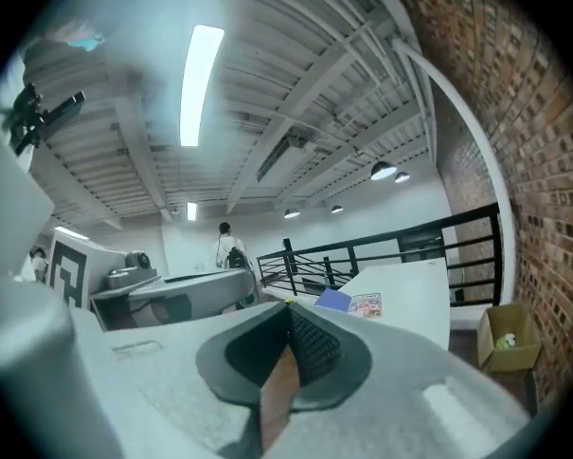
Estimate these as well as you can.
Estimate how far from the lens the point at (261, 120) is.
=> Roughly 1.824 m from the viewpoint.
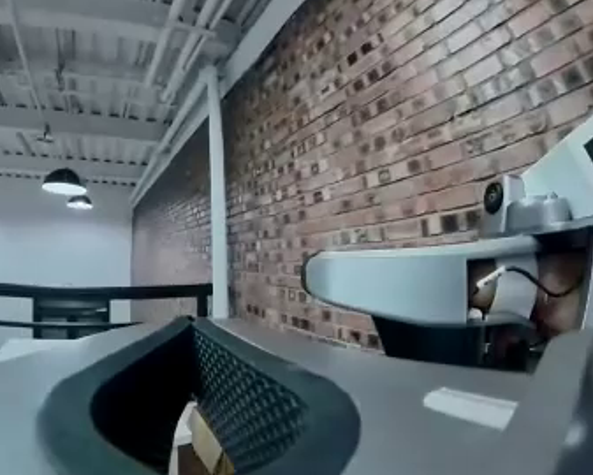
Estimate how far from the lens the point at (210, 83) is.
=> Roughly 1.544 m from the viewpoint.
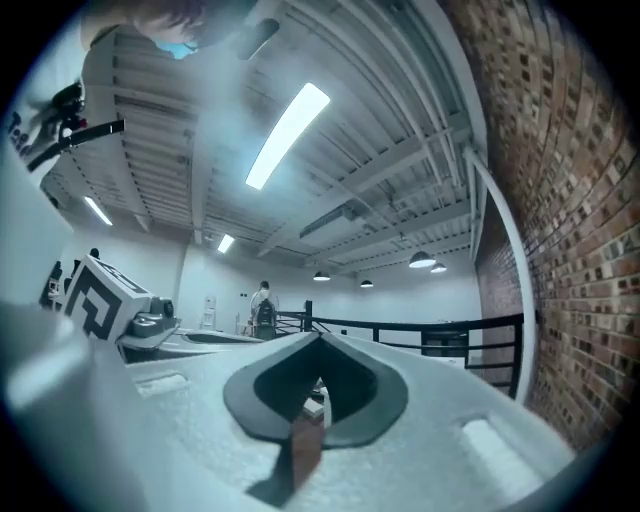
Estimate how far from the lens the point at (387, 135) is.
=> Roughly 1.366 m from the viewpoint.
